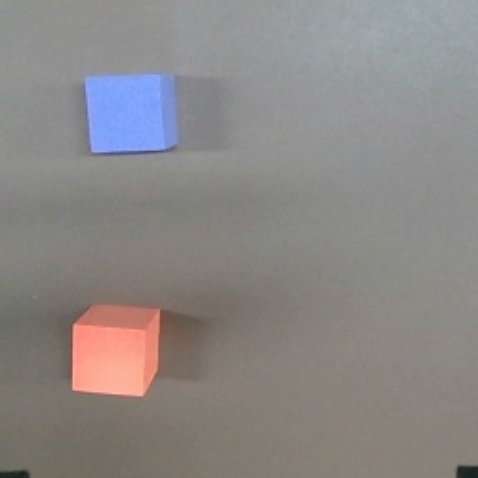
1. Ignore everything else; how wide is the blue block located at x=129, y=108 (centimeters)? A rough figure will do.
7
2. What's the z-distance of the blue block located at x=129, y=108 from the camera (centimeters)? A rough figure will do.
57
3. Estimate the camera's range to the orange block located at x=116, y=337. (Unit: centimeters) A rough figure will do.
60
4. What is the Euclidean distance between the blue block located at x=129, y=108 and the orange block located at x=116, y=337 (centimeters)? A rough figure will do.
19
